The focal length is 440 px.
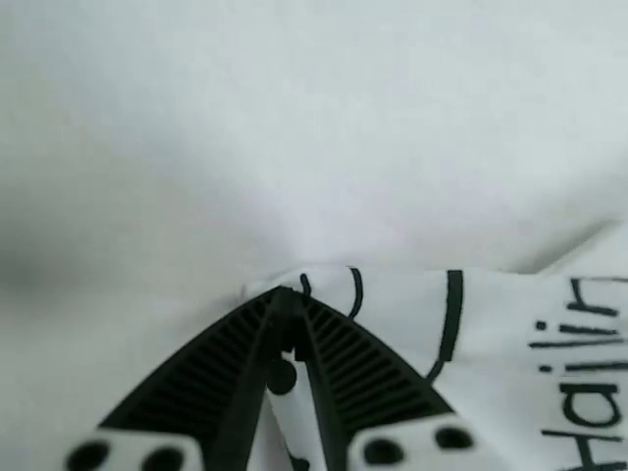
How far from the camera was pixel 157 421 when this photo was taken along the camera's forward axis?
0.084 m

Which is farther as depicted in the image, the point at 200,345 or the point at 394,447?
the point at 200,345

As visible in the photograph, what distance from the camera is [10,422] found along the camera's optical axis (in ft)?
0.502

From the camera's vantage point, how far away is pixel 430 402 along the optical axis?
88 millimetres

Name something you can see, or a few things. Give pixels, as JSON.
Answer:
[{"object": "white shirt", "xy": [509, 334]}]

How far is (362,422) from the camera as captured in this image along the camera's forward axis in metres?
0.083

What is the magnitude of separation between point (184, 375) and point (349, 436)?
3.7cm

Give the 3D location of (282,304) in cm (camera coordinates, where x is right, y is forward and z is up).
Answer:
(-0.9, 12.3, -1.9)

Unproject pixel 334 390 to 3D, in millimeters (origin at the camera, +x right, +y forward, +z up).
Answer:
(4, 92, -32)

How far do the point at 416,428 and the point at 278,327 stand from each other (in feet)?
0.170

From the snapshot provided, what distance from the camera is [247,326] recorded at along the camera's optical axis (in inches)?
4.38

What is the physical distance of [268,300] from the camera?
0.124m

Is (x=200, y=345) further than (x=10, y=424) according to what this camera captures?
No

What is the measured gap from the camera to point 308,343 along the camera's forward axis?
0.354 feet

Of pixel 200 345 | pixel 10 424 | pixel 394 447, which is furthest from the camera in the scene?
pixel 10 424

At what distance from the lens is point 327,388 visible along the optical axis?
93 millimetres
